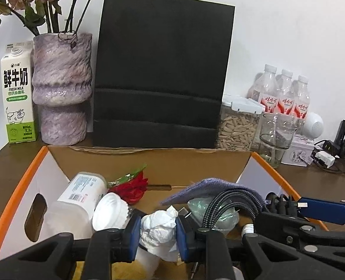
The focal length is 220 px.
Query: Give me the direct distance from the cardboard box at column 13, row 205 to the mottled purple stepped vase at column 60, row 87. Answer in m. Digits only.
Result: 0.279
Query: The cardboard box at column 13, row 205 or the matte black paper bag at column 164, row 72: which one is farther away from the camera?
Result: matte black paper bag
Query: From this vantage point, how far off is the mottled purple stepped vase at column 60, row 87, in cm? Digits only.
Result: 37.9
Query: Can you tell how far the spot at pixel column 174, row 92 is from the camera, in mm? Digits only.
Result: 432
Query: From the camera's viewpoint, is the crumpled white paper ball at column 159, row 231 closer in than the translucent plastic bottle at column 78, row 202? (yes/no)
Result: yes
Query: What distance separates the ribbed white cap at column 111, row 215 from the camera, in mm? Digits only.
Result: 192
